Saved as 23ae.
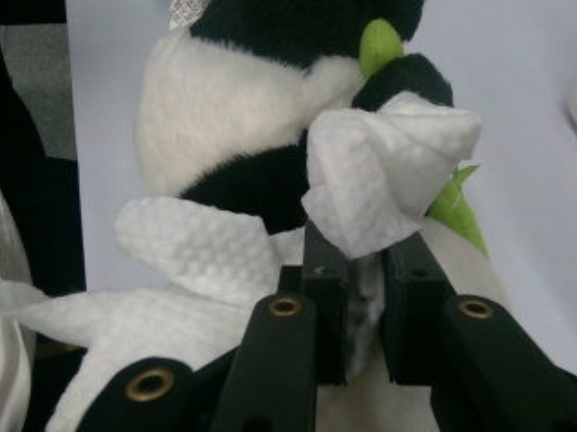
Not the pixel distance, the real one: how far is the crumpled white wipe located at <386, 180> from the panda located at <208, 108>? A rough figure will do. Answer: My estimate is 7 centimetres.
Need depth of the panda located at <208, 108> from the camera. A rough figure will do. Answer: It's about 13 centimetres away.
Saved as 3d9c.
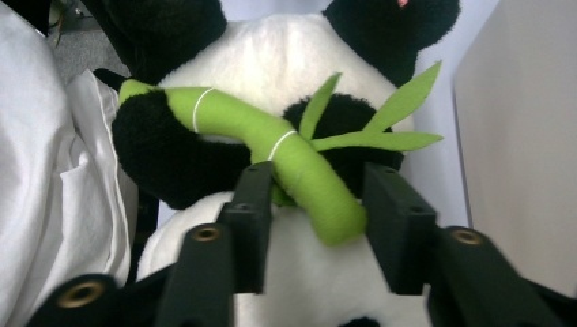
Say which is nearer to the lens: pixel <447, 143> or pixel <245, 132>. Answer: Closer: pixel <245, 132>
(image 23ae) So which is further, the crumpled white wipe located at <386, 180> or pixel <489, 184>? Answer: Pixel <489, 184>.
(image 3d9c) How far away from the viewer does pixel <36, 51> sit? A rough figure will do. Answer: The depth is 29 centimetres.
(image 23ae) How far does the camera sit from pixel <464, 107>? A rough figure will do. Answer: It's roughly 30 centimetres from the lens.
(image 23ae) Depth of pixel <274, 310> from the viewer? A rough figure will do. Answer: Around 7 centimetres.
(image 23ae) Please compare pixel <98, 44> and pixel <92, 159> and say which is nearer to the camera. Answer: Pixel <92, 159> is closer to the camera.
